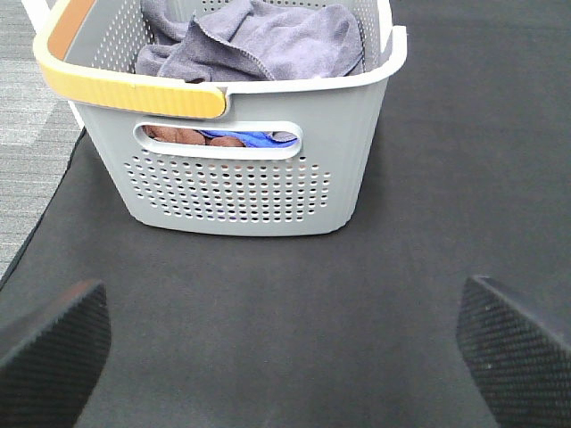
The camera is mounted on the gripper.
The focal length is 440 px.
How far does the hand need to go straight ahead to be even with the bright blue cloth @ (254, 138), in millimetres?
about 320 mm

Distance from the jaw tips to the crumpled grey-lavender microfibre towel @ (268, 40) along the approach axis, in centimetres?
about 44 cm

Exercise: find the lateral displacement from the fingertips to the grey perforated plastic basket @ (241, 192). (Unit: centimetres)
3 cm left

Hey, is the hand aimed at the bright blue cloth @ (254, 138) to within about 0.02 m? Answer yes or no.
no

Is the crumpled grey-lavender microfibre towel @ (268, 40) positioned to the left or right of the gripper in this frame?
left

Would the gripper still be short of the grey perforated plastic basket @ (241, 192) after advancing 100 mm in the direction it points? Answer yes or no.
yes

